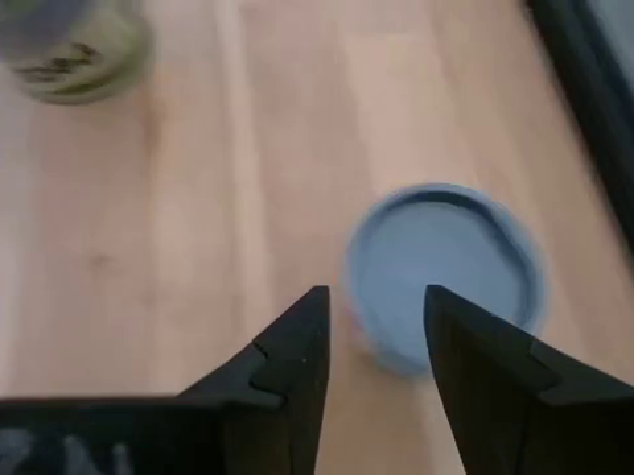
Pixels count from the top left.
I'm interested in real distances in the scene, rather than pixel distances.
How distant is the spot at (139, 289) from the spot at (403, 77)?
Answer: 15.2 cm
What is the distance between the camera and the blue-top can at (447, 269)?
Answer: 14.6 cm
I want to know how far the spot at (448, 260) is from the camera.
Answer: 14.7 cm
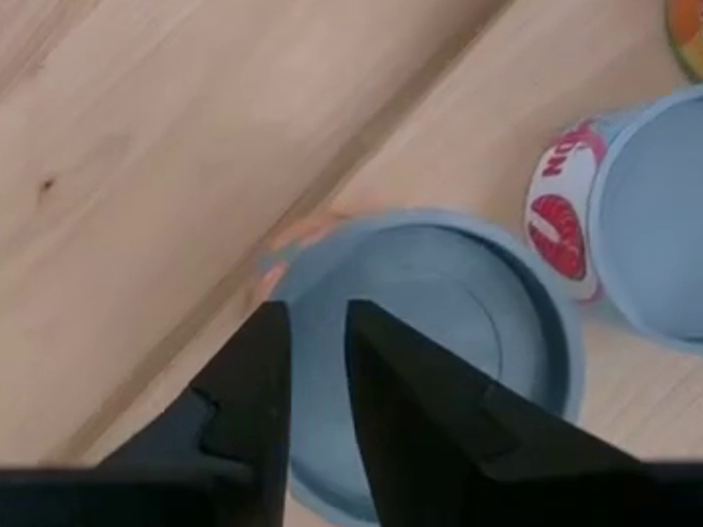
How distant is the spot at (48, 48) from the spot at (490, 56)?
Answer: 13.9 cm
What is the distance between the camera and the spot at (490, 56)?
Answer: 18.1 cm
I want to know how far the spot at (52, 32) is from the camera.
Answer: 19.7 cm
